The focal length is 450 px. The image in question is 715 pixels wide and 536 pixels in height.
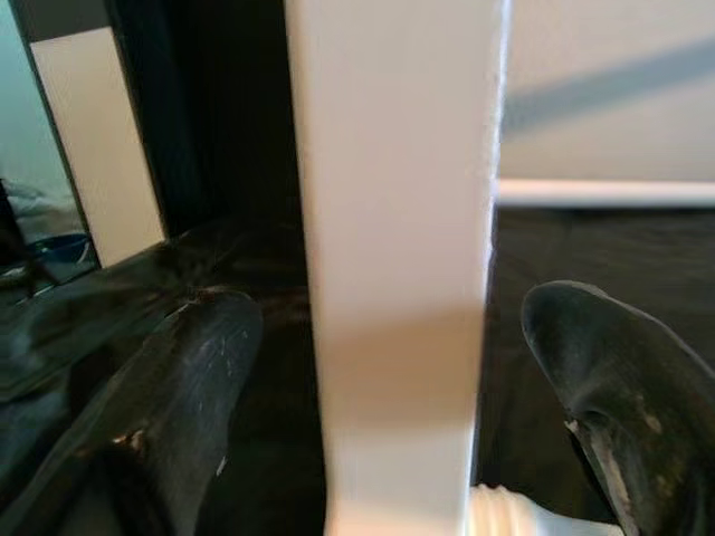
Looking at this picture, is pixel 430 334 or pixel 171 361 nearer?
pixel 171 361

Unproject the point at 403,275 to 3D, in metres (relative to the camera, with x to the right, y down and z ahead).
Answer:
(0.009, 0.003, 0.091)

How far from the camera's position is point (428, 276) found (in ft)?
0.297

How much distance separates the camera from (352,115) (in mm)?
83

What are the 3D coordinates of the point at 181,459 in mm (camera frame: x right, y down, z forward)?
(-26, 29, 65)

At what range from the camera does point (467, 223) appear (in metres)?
0.086

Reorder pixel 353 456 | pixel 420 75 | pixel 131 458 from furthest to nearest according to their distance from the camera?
pixel 353 456
pixel 420 75
pixel 131 458

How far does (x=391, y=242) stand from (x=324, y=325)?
2.3 cm

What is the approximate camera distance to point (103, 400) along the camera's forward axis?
63 mm

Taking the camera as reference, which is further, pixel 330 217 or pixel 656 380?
pixel 330 217

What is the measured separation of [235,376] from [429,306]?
4.1 centimetres

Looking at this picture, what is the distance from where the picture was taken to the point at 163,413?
0.061 meters

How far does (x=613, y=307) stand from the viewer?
77mm

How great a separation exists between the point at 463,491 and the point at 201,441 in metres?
0.070

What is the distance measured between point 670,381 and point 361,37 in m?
0.071

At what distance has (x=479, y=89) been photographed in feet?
0.258

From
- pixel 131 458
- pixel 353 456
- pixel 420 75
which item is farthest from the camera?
pixel 353 456

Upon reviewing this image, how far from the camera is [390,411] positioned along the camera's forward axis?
10.3 cm

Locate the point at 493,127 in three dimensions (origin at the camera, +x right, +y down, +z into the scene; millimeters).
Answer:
(24, -23, 81)

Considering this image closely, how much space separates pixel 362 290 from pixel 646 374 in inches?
2.00

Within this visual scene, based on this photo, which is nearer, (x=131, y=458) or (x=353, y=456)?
(x=131, y=458)

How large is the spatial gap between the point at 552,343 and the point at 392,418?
0.039 metres

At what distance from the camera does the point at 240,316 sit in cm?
8.9
